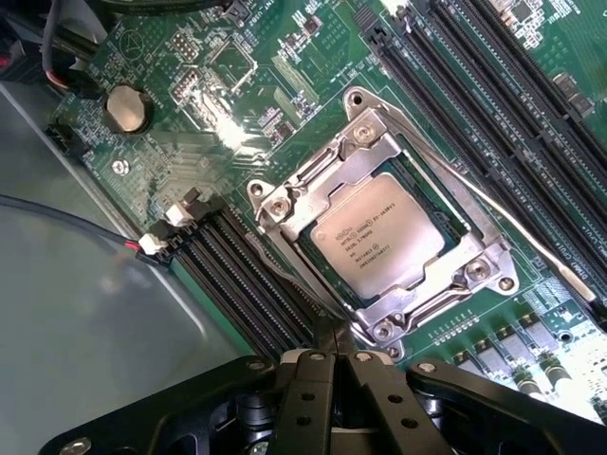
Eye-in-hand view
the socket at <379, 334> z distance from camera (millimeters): 163
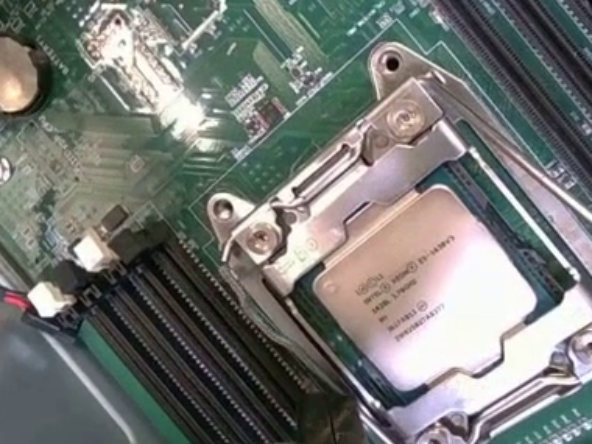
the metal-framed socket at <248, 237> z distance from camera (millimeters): 159
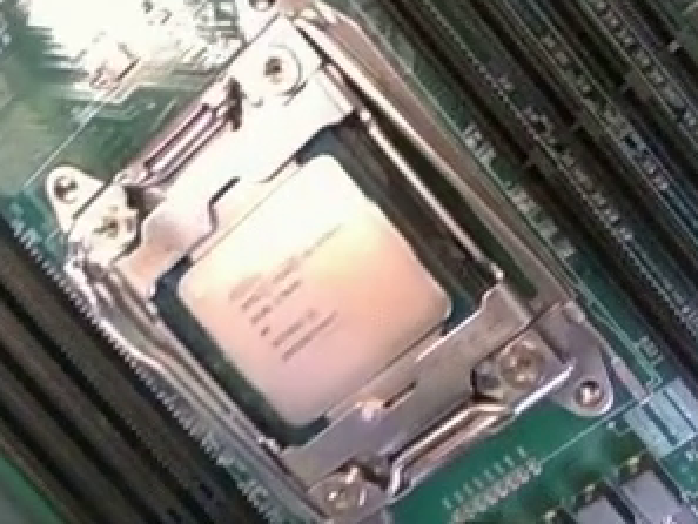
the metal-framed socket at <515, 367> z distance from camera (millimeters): 170
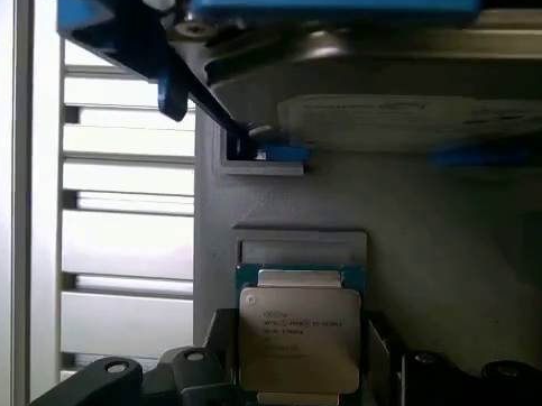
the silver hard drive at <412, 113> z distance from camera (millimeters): 85
